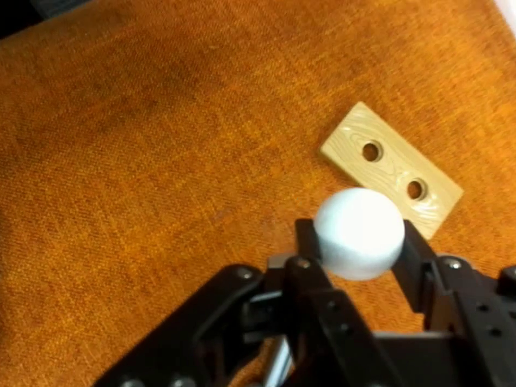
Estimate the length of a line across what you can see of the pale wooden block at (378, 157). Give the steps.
True span ≈ 8.8 cm
Endpoints: (338, 124), (448, 215)
Span in the image = √((448 − 338)² + (215 − 124)²) = 143 px
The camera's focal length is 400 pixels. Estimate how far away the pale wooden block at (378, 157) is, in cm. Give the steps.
Depth = focal length × true span / span in the image = 400 × 8.8 / 143 = 24.6 cm
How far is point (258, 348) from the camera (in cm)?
12.2
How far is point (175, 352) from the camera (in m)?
0.088
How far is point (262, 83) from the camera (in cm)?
25.3
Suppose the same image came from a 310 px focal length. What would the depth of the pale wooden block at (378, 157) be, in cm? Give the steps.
Depth = focal length × true span / span in the image = 310 × 8.8 / 143 = 19.1 cm
